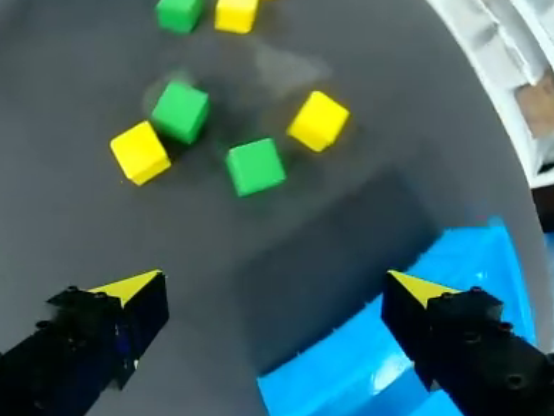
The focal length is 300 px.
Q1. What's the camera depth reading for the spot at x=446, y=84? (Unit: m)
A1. 0.267 m

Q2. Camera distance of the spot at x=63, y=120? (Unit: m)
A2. 0.195 m

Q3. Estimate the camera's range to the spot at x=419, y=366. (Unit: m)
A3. 0.076 m

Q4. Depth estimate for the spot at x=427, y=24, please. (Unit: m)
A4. 0.272 m

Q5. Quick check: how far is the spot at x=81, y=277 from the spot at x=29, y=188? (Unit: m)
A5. 0.086 m

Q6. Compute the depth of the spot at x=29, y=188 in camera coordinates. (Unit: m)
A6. 0.185 m

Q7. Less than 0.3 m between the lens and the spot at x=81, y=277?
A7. Yes

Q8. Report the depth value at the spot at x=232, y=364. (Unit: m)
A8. 0.207 m

